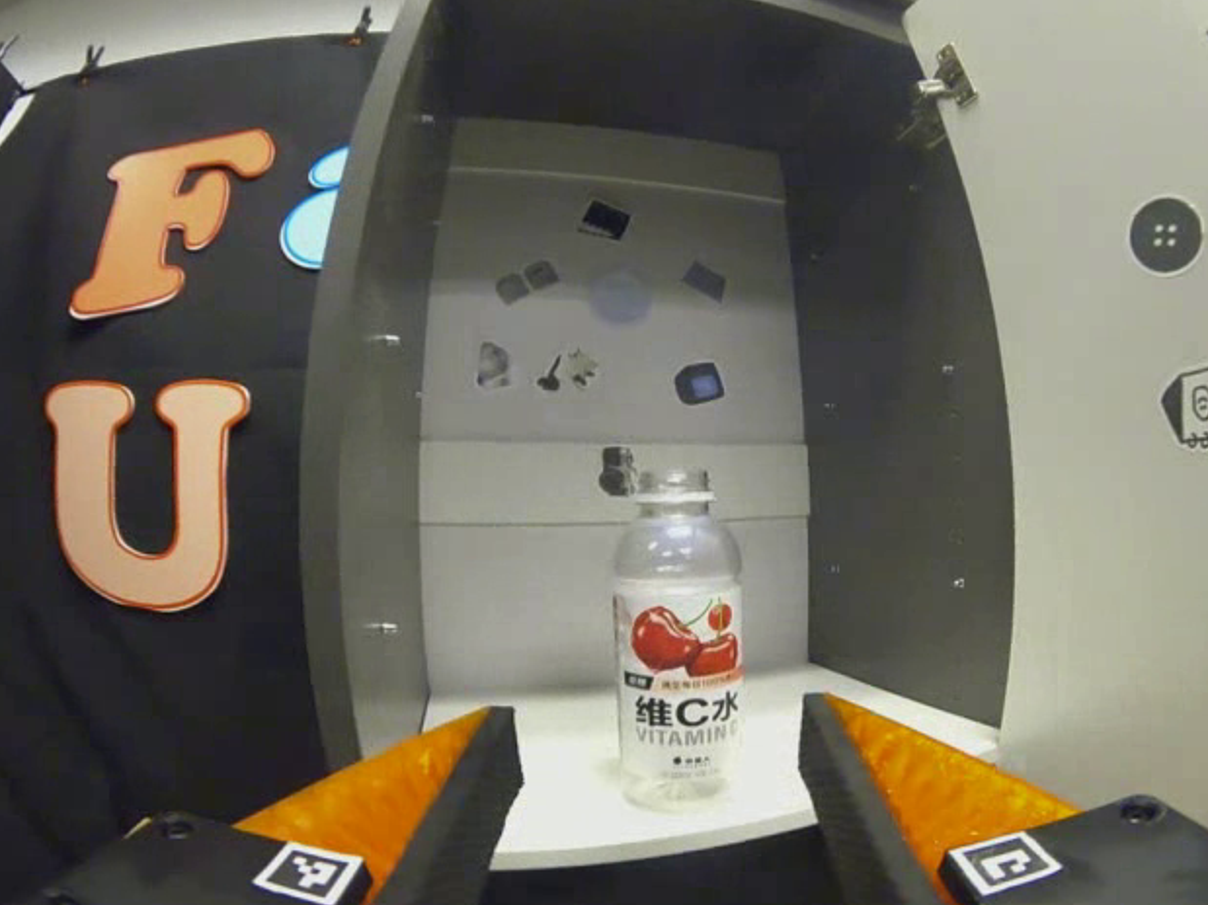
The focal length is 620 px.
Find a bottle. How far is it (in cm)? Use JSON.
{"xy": [674, 591], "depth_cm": 27.5}
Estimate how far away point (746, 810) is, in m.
0.252
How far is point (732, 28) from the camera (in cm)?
39.1
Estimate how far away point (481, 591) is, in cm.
48.9
